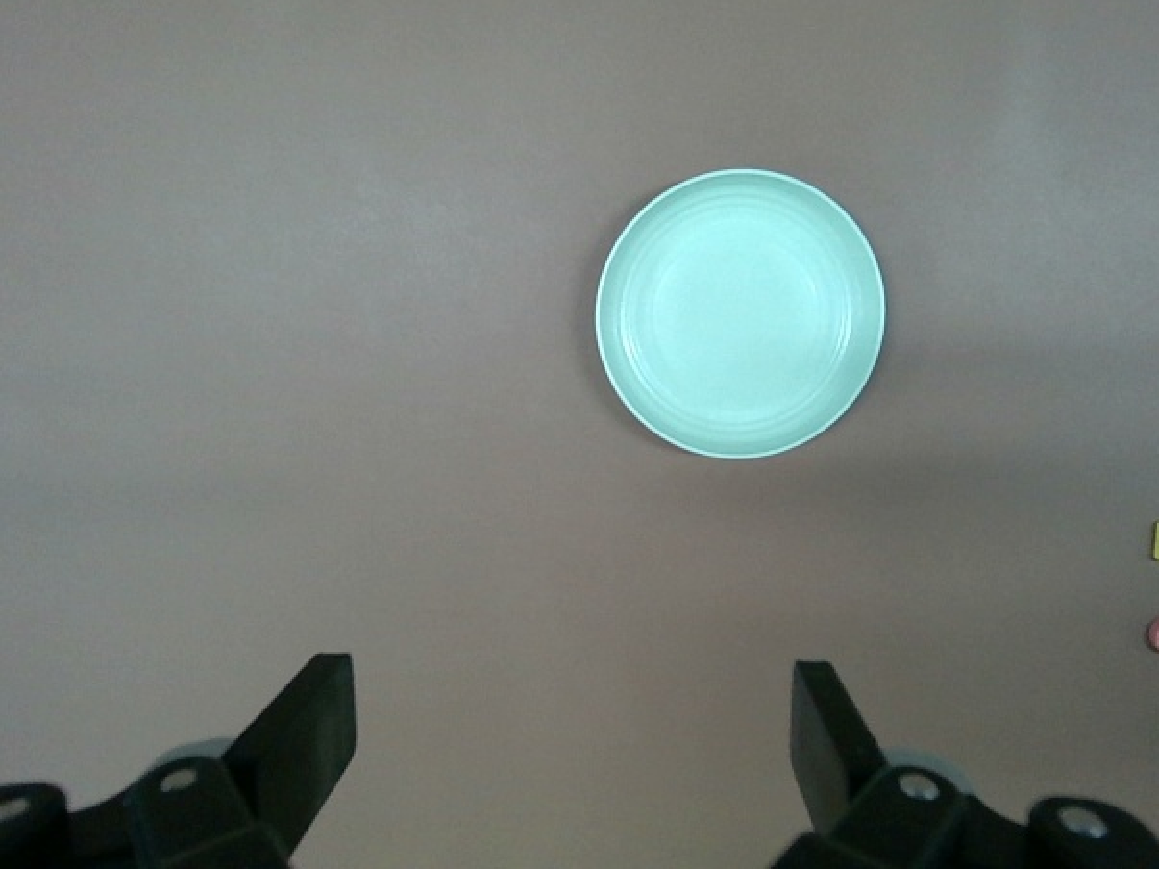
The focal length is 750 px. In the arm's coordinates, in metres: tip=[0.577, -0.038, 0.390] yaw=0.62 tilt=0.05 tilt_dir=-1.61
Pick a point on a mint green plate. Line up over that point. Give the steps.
Mint green plate: pixel (740, 291)
Where the gripper would land: (623, 431)
Error right in the picture ≈ 0.086 m
Error up in the picture ≈ 0.102 m
Picture right, in the arm's axes = (cos(yaw), sin(yaw)) = (cos(0.62), sin(0.62)) = (0.814, 0.581)
Picture up, in the arm's axes = (-sin(yaw), cos(yaw)) = (-0.581, 0.814)
Move = error right × picture right + error up × picture up = 0.086 × (0.814, 0.581) + 0.102 × (-0.581, 0.814) = (0.011, 0.133) m
New position = tip + move = (0.577, -0.038) + (0.011, 0.133) = (0.588, 0.095) m
Length of the move = √(0.011² + 0.133²) = 0.133 m
Lined up before moving (within 0.02 m)? 0.133 ≥ 0.02, so no
